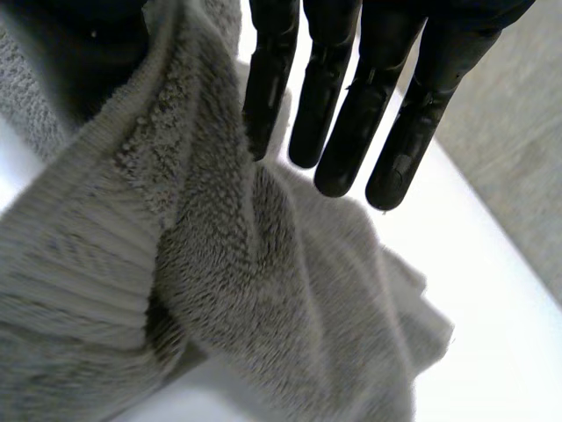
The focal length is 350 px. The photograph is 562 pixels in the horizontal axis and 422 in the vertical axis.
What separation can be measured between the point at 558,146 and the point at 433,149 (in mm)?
186

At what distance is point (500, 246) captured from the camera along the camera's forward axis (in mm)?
551

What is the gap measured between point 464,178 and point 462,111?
0.13 metres

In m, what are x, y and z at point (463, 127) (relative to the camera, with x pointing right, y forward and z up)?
(0.351, 0.651, 0.152)

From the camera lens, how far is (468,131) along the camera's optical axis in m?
0.64

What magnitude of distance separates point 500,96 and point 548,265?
0.30m

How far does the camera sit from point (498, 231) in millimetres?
582

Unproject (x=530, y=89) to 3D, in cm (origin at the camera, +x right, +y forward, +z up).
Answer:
(42.1, 56.9, 19.7)

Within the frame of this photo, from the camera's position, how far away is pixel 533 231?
1.851 feet

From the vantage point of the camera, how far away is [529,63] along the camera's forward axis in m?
0.57

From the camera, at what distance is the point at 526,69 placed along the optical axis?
574 mm

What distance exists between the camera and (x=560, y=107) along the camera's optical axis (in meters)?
0.54

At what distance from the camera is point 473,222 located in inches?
21.65

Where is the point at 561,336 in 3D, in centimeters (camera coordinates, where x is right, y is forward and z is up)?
(39.1, 47.3, -17.7)

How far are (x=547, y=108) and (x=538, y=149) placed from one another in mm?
65

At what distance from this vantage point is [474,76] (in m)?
0.64
